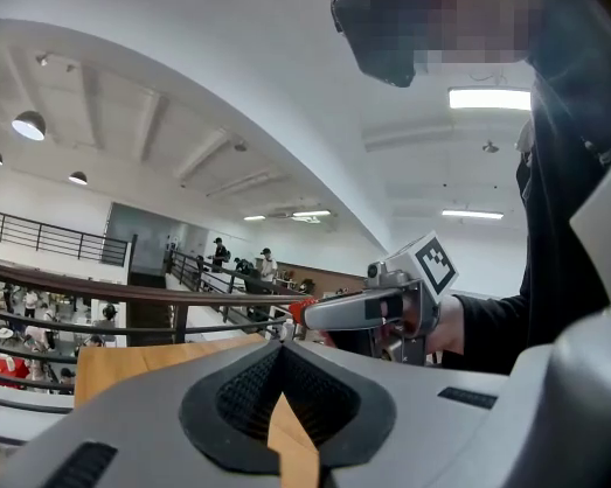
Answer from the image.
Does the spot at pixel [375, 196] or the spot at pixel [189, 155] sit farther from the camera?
I'd go with the spot at pixel [189, 155].
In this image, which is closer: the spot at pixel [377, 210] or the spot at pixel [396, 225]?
I'd say the spot at pixel [377, 210].
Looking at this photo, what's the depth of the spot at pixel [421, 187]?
About 9.2 feet.
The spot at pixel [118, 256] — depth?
Depth: 10.4 feet.
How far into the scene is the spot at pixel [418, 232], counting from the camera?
11.6 feet or so.
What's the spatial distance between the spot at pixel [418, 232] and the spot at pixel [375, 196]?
I'd say 5.6 feet.
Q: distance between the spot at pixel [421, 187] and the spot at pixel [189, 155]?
About 15.3 feet apart.
